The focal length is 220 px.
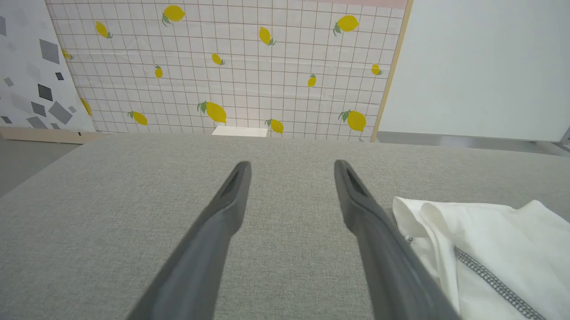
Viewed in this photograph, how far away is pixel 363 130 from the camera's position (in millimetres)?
955

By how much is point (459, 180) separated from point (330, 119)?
64.3 centimetres

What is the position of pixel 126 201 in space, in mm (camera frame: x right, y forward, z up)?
(-196, 268, -60)

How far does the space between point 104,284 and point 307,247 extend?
0.183 metres

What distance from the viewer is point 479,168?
359mm

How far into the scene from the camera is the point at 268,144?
1.330 ft

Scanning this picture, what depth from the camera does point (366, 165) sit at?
0.350 metres

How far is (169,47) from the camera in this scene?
803 mm

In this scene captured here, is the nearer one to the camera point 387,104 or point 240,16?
point 240,16

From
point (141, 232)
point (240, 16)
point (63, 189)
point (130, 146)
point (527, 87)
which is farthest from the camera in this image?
point (527, 87)

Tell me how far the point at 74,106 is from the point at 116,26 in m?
0.445

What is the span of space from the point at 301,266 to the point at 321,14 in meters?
0.793

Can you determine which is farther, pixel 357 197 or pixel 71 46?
pixel 71 46

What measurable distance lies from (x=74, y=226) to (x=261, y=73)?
73.9 cm

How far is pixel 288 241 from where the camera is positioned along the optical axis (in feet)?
0.735

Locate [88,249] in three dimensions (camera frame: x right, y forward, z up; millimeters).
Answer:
(-193, 209, -96)

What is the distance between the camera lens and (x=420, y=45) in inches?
36.05

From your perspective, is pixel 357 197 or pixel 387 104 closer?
pixel 357 197

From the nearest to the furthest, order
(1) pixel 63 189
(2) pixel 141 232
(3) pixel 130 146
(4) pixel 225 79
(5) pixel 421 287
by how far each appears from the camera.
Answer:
(5) pixel 421 287 < (2) pixel 141 232 < (1) pixel 63 189 < (3) pixel 130 146 < (4) pixel 225 79

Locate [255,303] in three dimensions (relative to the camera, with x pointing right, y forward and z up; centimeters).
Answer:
(-2.3, 17.5, -12.3)

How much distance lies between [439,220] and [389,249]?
178mm

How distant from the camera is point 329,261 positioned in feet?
0.678

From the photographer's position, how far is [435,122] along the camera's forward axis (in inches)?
43.61
